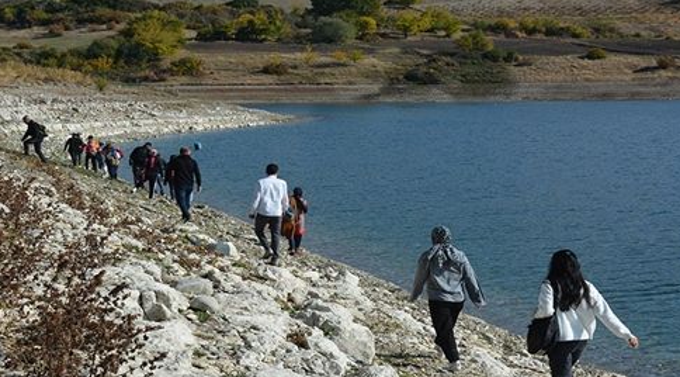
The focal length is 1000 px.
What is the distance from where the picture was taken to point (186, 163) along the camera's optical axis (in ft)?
65.2

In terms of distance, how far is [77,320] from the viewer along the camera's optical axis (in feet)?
20.3

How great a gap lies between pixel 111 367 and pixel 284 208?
10.4 metres

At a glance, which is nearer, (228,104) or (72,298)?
(72,298)

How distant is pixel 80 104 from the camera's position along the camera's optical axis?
54.8m

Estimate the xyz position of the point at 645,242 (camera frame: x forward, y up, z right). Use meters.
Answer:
(25.10, -1.34, 7.59)

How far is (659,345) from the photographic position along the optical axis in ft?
51.6

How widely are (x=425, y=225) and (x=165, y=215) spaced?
8705 mm

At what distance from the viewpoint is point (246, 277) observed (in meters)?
13.1

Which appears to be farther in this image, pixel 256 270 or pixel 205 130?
pixel 205 130

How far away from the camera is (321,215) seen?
29373 millimetres

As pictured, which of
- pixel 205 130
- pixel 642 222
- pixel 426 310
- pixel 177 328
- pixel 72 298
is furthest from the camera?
pixel 205 130

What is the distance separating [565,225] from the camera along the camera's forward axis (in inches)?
1101

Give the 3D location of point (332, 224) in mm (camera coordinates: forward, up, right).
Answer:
(27821, -997, -216)

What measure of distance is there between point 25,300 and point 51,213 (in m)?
4.67

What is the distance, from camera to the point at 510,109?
79662mm

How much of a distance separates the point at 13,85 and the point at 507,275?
1892 inches

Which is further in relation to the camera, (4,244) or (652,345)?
(652,345)

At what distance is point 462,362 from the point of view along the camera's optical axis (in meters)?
11.3

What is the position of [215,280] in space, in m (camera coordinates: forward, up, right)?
(11.69, -1.08, -1.46)

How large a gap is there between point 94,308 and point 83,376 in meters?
0.48

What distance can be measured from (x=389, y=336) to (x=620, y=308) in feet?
24.7

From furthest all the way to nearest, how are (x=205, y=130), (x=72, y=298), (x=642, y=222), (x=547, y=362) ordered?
(x=205, y=130) → (x=642, y=222) → (x=547, y=362) → (x=72, y=298)
